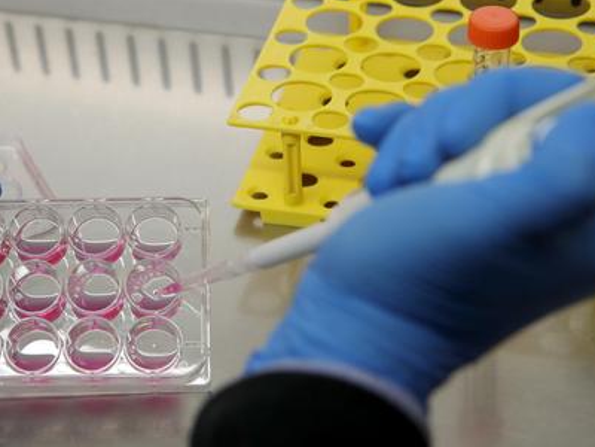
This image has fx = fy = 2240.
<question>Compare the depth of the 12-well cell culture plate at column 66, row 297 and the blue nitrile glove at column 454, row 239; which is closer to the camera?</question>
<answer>the blue nitrile glove</answer>
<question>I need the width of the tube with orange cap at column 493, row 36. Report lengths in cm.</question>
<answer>approx. 2.4 cm</answer>
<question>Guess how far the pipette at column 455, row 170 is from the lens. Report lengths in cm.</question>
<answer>approx. 85.4 cm</answer>
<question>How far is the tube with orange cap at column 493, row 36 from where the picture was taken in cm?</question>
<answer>approx. 109.9 cm</answer>
